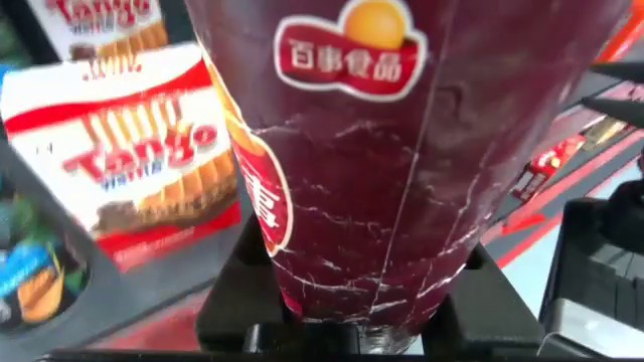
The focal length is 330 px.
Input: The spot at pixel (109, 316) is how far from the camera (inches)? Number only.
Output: 8.7
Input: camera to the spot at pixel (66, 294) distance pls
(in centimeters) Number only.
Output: 21.2
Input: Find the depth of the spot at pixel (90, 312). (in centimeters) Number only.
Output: 21.9
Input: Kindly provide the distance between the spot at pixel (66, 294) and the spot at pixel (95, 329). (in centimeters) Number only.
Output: 2.9
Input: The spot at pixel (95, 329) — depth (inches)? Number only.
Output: 8.5
